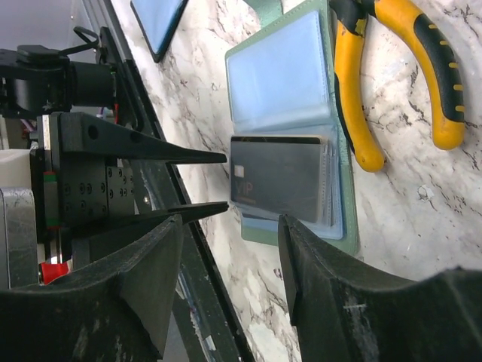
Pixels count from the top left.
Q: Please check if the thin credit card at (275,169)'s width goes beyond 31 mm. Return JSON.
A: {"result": true}
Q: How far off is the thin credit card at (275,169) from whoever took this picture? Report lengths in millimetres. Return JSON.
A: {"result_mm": 205}
